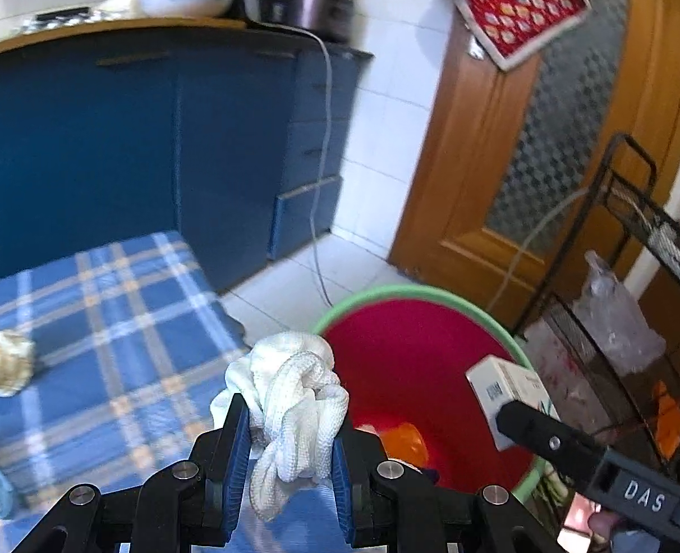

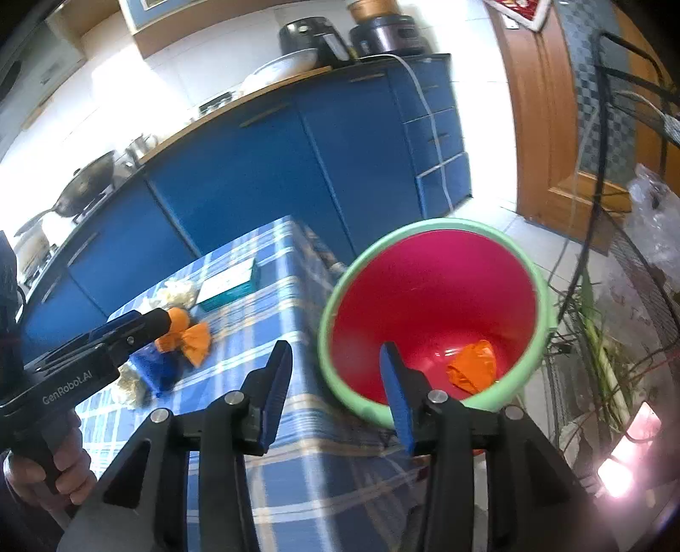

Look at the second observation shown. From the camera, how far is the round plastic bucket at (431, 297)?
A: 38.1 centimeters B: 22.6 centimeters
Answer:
A
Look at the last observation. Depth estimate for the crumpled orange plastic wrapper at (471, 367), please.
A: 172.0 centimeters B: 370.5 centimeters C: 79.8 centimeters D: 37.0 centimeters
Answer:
D
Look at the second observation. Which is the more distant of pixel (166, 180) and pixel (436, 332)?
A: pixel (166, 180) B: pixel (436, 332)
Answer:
A
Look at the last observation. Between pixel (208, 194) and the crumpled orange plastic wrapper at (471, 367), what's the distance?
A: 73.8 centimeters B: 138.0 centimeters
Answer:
A
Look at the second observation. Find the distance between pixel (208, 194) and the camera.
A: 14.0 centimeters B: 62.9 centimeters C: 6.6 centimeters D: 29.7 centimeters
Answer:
B
